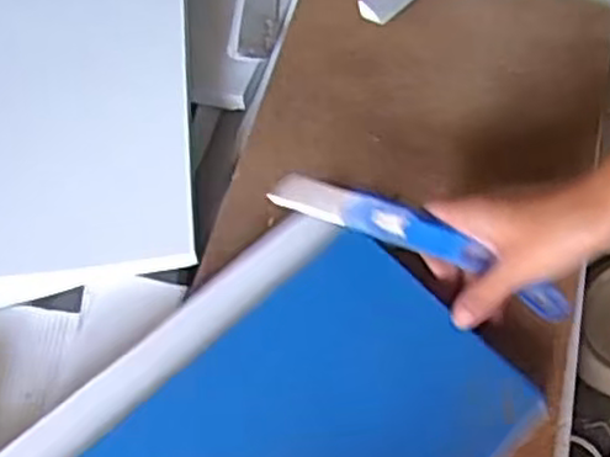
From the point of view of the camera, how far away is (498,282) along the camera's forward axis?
0.436m

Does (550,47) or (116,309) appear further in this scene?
(550,47)

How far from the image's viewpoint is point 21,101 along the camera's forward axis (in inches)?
23.60

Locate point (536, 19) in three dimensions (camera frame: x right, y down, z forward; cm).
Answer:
(17.0, -15.3, 60.5)

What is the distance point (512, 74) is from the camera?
580mm

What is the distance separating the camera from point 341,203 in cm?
48.4

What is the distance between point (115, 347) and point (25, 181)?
146mm

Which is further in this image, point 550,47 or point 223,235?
point 550,47

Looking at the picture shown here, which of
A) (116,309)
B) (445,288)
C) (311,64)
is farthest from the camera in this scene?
(311,64)

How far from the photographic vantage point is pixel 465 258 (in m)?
0.461

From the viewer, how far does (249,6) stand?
64.1 cm

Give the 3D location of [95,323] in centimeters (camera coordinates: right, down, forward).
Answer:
(-12.1, 5.6, 52.4)

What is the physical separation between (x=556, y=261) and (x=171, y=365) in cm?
21.0

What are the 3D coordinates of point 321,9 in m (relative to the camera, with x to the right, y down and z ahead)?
(0.013, -0.154, 0.602)

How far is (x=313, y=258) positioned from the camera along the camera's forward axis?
0.485 metres

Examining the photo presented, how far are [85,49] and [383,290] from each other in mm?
281

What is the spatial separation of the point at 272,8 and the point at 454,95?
163 mm

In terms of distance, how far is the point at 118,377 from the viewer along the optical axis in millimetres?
465

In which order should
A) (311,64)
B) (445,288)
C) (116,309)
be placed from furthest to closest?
1. (311,64)
2. (116,309)
3. (445,288)

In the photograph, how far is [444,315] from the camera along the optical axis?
476mm

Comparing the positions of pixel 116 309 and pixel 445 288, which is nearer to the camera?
pixel 445 288

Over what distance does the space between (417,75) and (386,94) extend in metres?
0.027

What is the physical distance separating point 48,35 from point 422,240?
0.309m
